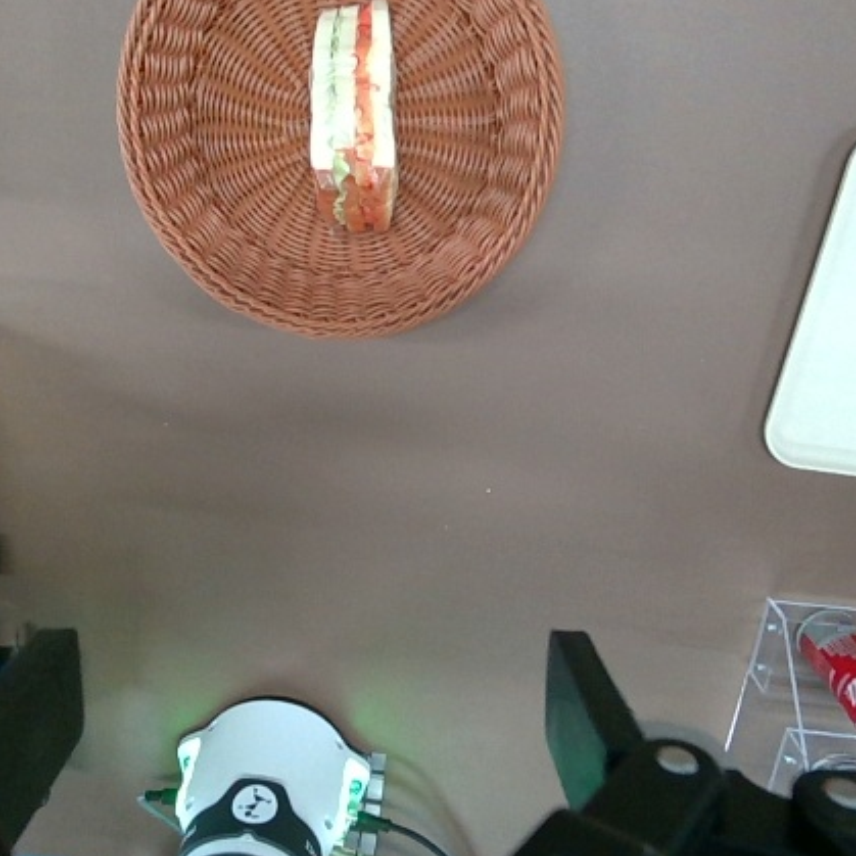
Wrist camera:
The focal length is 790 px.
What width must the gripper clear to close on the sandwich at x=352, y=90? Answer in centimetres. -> 4.8 centimetres
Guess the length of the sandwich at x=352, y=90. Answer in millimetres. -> 145 millimetres
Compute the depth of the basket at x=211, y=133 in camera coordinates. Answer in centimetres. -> 56.6 centimetres
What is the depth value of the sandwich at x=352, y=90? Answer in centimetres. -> 47.5 centimetres
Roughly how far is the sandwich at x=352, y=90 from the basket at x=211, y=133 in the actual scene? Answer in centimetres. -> 13.8 centimetres
